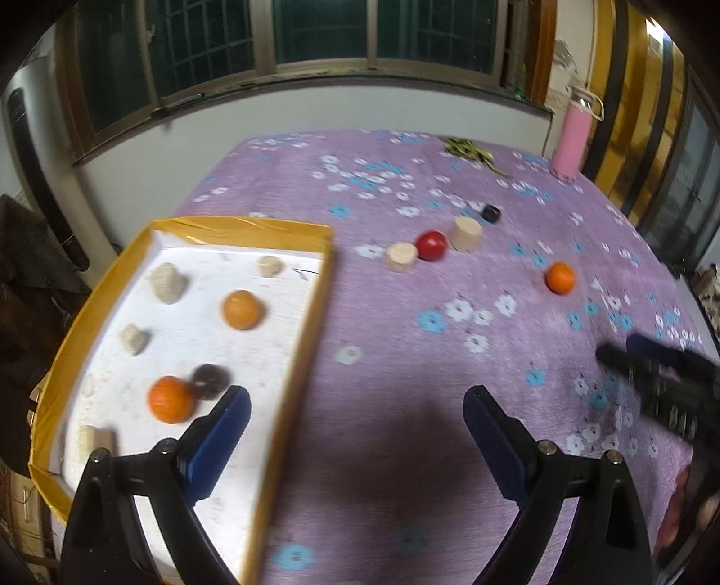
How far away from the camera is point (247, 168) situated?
413 mm

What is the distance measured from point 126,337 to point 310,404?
0.574ft

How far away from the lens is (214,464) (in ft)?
0.24

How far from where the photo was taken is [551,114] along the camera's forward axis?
860mm

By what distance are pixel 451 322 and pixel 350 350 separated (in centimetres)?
8.7

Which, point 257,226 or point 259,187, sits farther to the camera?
point 259,187

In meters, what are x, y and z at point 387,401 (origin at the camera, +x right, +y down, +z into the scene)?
(0.022, 0.063, 0.183)

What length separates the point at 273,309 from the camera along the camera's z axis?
23.0 cm

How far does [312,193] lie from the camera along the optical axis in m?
0.35

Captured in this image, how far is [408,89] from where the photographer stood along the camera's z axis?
90.1 centimetres

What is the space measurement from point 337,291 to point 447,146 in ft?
1.41

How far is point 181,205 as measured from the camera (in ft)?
1.16

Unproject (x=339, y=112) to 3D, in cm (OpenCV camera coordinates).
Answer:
(-7.1, -86.7, 99.3)

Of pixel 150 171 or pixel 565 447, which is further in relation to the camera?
pixel 150 171

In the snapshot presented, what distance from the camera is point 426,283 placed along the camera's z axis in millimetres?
250

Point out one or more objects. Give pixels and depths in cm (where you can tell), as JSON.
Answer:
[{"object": "dark round fruit", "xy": [211, 382], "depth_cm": 17.0}, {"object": "yellow-rimmed tray", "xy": [287, 342]}]

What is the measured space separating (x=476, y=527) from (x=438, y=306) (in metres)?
0.18

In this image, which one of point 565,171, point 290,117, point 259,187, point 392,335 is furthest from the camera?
point 290,117
